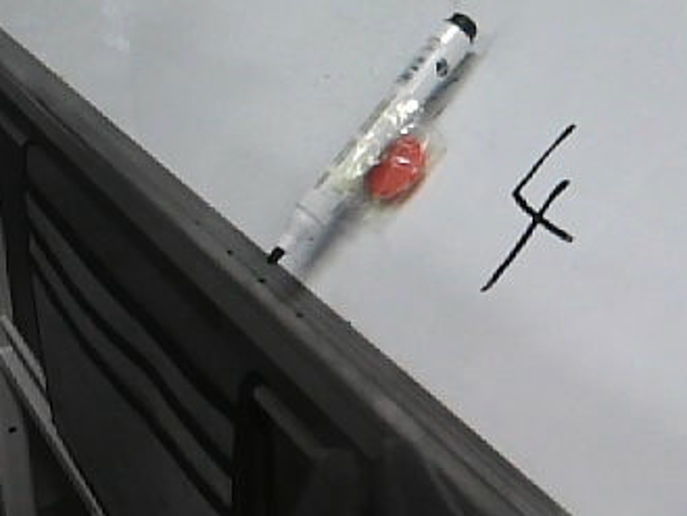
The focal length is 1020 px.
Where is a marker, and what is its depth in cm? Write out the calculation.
Location: (431, 69)
Opposite edges: (281, 258), (471, 20)
Span in the image = sqrt((471 - 281)^2 + (258 - 20)^2) = 305 px
Real span ≈ 12.8 cm
Depth = focal length * real span / span in the image = 1020 * 12.8 / 305 = 42.8 cm
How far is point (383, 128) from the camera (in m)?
0.42
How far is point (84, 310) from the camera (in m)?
0.77
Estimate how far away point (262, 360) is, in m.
0.48
